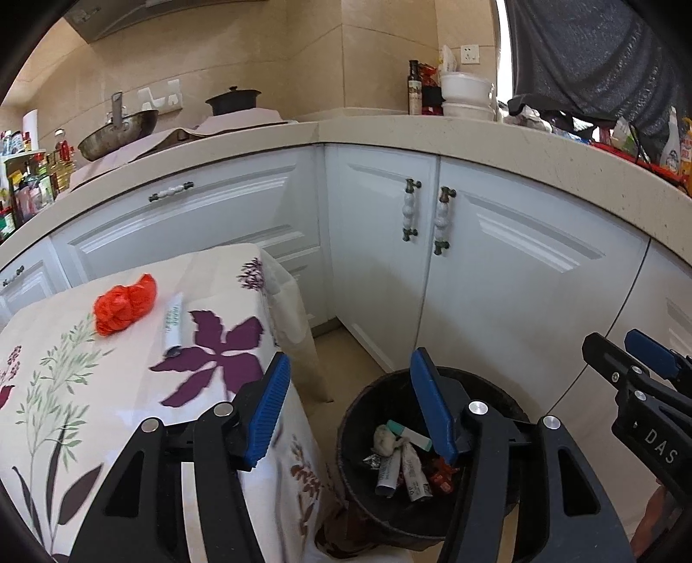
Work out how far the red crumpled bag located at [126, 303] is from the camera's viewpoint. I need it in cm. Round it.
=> approximately 21 centimetres
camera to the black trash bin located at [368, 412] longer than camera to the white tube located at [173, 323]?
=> yes
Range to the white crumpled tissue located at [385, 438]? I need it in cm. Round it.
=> approximately 39 centimetres
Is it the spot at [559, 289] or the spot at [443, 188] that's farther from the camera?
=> the spot at [443, 188]
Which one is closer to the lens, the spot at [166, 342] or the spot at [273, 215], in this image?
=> the spot at [166, 342]
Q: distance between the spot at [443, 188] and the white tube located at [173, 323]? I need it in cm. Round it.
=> approximately 40 centimetres
